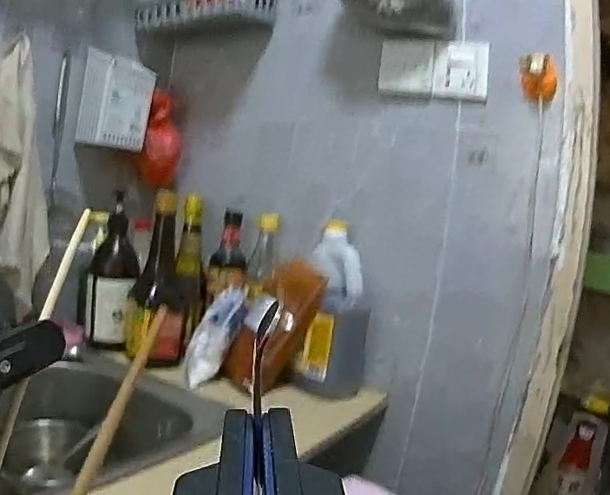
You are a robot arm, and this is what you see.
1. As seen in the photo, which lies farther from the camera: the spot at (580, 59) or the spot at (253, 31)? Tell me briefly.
The more distant is the spot at (253, 31).
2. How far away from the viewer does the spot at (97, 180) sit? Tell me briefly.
Maybe 91.0cm.
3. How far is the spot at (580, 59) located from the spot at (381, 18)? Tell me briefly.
Estimated: 30.5cm.
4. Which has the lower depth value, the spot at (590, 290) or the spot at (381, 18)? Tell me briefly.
That would be the spot at (381, 18).
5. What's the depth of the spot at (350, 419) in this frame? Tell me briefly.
That's 69.1cm.
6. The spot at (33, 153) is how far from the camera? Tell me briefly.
Looks like 72.9cm.
